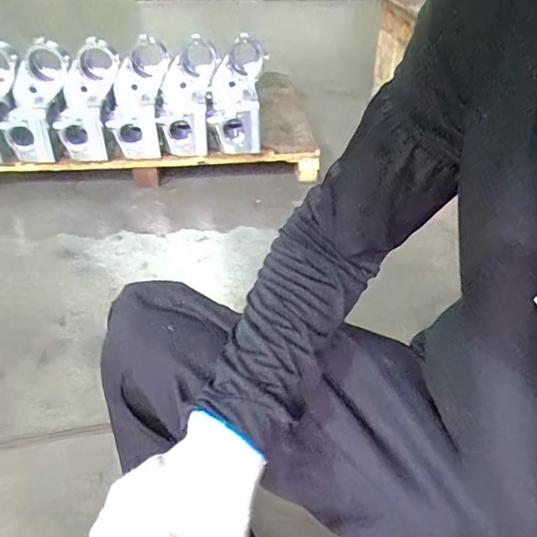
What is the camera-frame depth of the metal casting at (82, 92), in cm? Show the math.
Edge pixels: (92, 37), (78, 161)
Physical size across the line of sight ~ 41.8 cm
Apparent size = sqrt((92 - 78)**2 + (161 - 37)**2) = 125 px
Focal length ~ 490 px
Depth = focal length * physical size / apparent size = 490 * 41.8 / 125 = 163.9 cm
